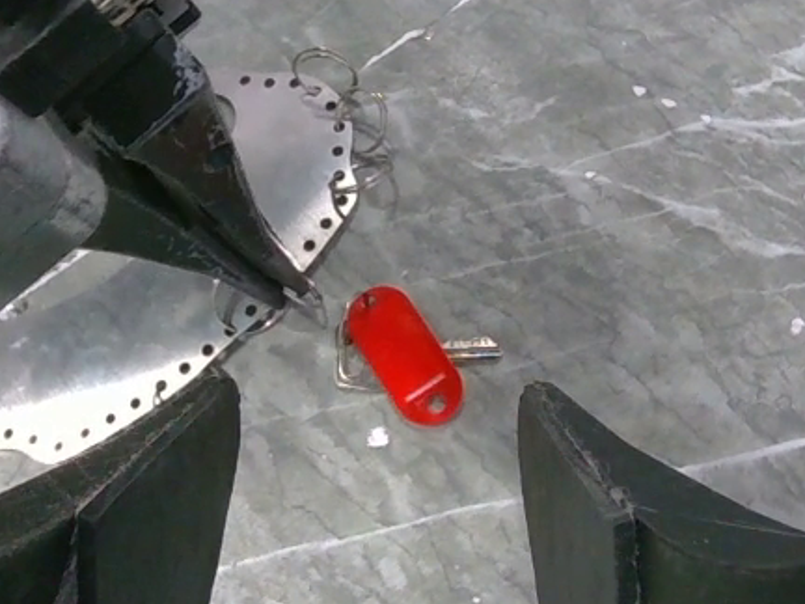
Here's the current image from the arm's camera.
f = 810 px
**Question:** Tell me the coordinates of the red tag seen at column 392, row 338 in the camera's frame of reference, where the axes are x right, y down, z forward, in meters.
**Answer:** (-0.005, 0.013, 0.255)

